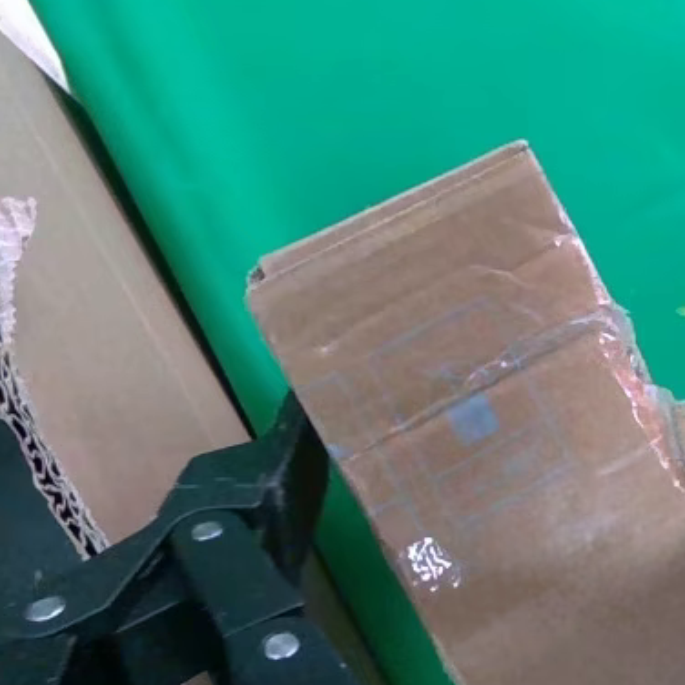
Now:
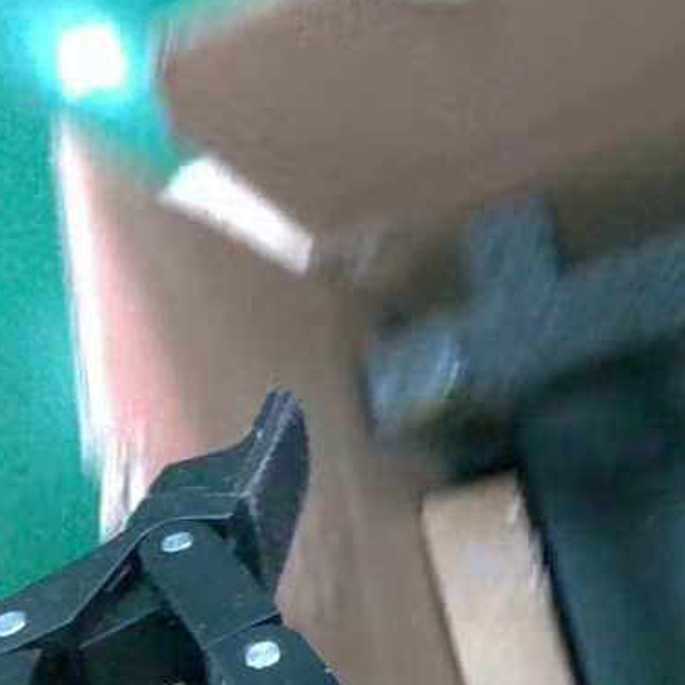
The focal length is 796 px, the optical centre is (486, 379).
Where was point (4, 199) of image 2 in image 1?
out of view
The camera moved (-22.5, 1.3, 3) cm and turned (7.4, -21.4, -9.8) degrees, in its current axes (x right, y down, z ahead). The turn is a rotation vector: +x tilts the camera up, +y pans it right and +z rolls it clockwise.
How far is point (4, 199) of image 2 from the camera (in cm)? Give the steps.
Same point in image 1: out of view, so can't triangulate
Estimated depth: about 49.6 cm
